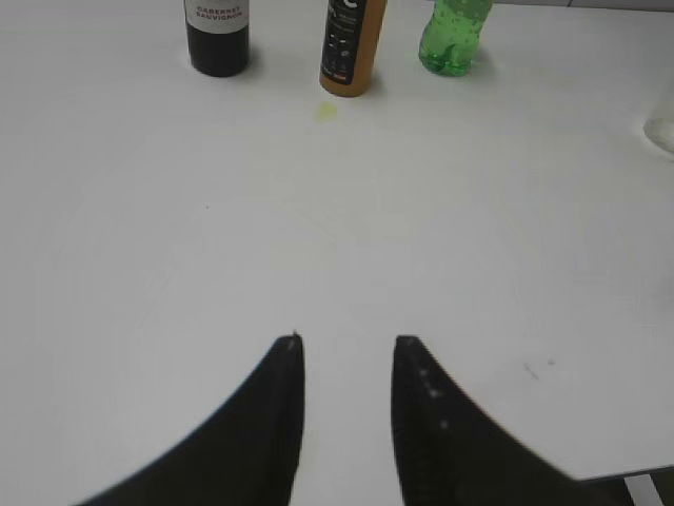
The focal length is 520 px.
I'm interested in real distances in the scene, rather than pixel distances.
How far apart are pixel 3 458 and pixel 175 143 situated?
0.892 ft

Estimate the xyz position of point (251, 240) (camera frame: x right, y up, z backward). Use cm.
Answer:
(-7.1, -0.3, -40.6)

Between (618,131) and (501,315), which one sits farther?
(618,131)

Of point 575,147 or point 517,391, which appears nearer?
point 517,391

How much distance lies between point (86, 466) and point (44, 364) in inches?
2.91

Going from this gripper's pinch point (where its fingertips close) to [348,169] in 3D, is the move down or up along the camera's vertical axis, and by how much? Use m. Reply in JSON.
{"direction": "up", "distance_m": 0.094}

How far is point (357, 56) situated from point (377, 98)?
0.06m

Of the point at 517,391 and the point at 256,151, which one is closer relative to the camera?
the point at 517,391

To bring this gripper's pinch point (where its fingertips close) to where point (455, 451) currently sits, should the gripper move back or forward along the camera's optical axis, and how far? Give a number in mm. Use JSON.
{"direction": "back", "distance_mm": 47}

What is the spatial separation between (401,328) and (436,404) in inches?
11.37

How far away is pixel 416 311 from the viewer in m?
0.38

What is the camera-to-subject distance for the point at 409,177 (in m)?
0.47

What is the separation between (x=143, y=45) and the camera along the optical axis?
0.55 m

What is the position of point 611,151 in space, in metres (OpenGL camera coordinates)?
(0.266, 0.084, -0.513)

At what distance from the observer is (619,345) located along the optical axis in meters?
0.38

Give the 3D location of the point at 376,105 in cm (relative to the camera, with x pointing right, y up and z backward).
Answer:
(3.6, 13.3, -52.5)

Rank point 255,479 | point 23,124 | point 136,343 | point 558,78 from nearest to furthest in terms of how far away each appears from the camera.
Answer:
point 255,479 < point 136,343 < point 23,124 < point 558,78

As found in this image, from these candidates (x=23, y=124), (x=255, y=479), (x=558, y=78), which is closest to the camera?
(x=255, y=479)

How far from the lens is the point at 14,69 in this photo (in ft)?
1.66

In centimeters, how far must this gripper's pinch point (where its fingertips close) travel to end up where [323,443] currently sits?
22.1

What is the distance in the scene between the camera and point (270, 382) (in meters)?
0.09

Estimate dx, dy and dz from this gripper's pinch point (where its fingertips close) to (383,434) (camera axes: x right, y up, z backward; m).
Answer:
(0.025, -0.092, -0.205)

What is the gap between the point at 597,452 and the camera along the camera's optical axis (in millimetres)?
332

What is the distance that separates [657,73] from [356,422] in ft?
1.81

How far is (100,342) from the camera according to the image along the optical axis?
1.124 ft

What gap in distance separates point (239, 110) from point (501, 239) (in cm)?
27.3

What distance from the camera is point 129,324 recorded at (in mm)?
352
